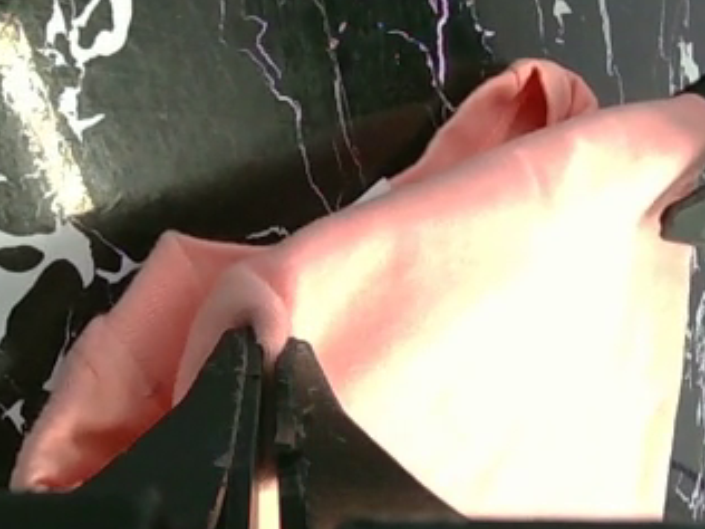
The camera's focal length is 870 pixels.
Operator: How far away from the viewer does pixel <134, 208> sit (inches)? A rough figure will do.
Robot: The camera is 7 in from pixel <134, 208>.
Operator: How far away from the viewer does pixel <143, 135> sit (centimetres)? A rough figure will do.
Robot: 17 cm.
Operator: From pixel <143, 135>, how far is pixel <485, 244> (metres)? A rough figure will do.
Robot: 0.09 m
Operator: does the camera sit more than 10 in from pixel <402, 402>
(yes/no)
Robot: No
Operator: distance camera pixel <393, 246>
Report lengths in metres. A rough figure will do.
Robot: It's about 0.18 m away.
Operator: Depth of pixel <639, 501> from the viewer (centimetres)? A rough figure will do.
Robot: Maybe 33 cm.
